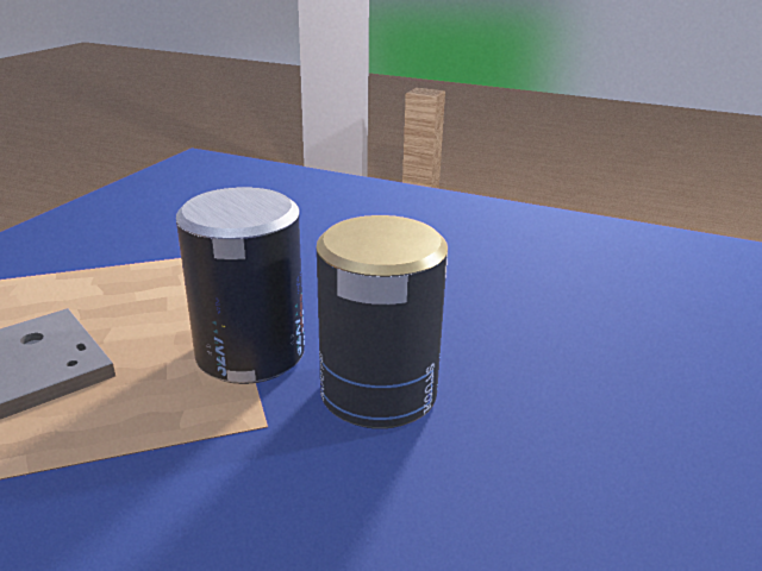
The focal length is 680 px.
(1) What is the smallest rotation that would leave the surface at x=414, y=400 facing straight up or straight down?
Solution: 90 deg.
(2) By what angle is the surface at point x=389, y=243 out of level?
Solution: 0 deg.
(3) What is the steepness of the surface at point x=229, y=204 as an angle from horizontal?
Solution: 0 deg.
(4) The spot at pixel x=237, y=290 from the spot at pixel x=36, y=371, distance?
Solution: 0.14 metres.
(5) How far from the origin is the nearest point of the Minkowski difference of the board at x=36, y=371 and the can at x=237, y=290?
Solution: 0.05 metres.
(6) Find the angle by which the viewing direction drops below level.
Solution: 29 deg.
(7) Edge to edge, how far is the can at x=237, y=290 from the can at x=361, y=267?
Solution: 0.02 metres.
